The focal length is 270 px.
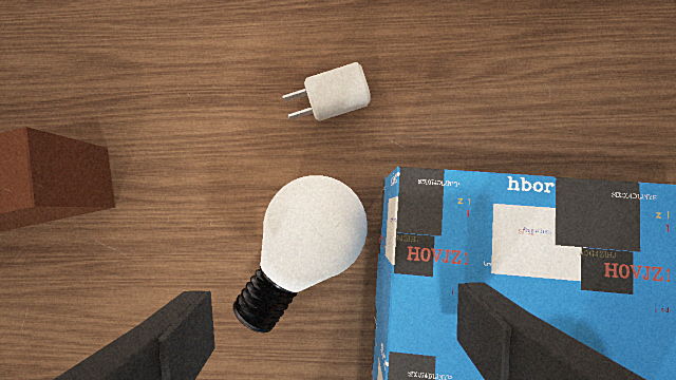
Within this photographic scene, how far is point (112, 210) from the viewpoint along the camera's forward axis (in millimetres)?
180

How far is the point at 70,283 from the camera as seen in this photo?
17.8cm

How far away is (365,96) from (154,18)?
0.538ft

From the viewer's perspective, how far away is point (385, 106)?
0.578 feet

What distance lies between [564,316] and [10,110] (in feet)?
1.16

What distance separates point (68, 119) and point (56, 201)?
0.259 feet

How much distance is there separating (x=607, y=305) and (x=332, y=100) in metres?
0.16

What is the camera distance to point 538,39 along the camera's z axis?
0.573ft

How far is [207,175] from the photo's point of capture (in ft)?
0.59

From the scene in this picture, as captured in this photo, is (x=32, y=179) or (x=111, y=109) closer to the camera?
(x=32, y=179)

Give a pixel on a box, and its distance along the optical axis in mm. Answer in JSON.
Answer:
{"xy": [532, 257], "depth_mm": 110}

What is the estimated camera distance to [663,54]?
0.17 metres

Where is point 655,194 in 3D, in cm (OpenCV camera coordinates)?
(13.0, 0.2, 11.0)

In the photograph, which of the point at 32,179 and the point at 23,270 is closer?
the point at 32,179

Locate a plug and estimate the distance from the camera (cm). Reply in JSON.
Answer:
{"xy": [333, 93], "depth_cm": 16.0}

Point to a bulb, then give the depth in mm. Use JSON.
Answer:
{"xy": [301, 246], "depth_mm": 118}

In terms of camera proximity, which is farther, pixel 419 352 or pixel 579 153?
pixel 579 153

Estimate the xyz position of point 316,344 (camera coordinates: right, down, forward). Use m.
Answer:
(-0.014, 0.097, 0.167)

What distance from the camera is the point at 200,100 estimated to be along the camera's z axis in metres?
0.18

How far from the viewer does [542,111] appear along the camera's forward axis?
0.560ft
